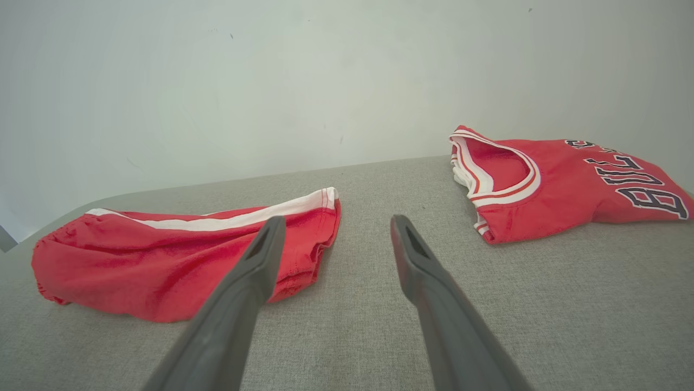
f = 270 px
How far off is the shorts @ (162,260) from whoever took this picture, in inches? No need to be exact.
It's roughly 9in from the lens.

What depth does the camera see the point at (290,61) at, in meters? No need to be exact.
Estimated at 0.51m.

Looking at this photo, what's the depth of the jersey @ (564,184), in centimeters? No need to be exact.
That's 25cm.

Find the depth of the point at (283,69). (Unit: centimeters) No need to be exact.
Depth: 52cm.

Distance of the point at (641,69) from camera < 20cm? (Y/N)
N

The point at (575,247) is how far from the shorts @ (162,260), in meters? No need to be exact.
Best guess: 0.36m.

